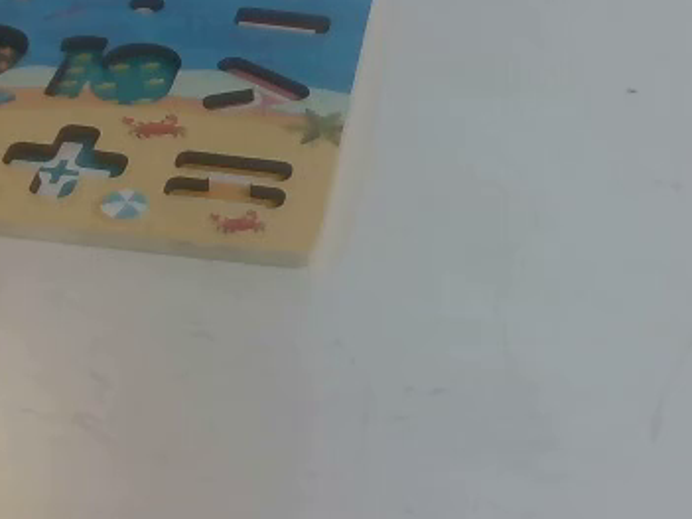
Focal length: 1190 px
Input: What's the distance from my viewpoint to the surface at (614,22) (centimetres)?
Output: 45.5 centimetres
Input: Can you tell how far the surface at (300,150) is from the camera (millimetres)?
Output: 378 millimetres
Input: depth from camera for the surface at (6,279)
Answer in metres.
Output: 0.327 metres
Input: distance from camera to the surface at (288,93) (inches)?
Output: 15.9 inches
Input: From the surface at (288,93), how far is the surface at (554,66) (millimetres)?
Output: 99 millimetres
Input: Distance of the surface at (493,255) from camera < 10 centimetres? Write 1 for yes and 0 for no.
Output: 0
